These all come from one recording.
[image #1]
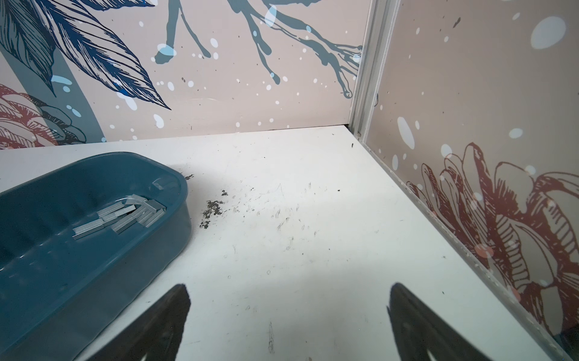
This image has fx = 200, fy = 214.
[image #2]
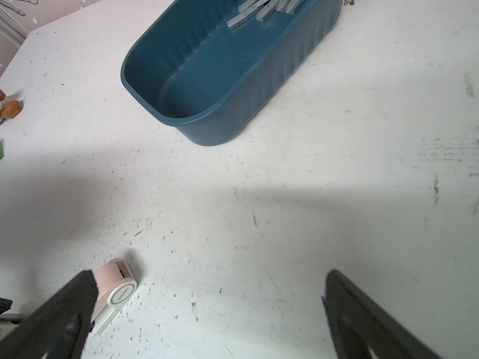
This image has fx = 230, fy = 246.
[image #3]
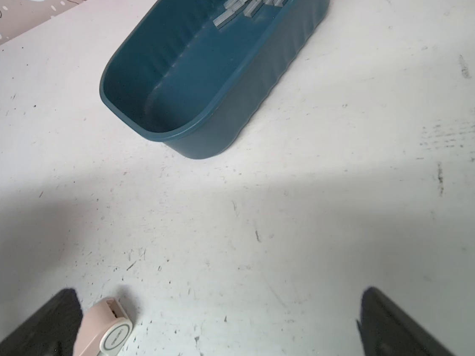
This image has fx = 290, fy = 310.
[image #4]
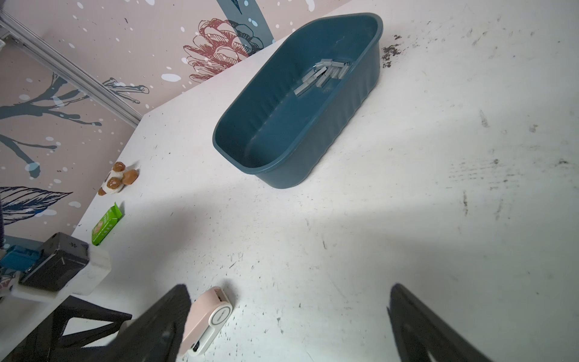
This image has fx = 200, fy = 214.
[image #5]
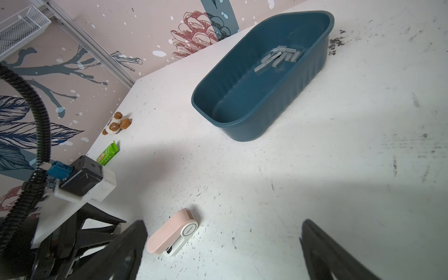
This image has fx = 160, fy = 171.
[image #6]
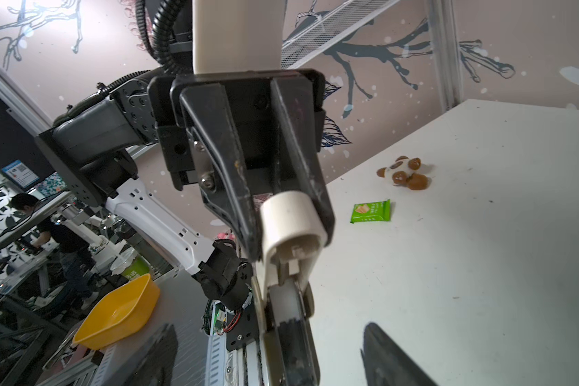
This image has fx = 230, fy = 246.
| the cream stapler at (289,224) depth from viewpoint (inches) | 2.8 |
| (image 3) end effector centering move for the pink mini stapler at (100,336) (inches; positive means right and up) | [-3.3, -4.9] |
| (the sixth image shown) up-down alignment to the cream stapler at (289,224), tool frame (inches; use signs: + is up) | +1.9 |
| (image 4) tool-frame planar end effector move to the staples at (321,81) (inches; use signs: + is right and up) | [+2.3, +2.7] |
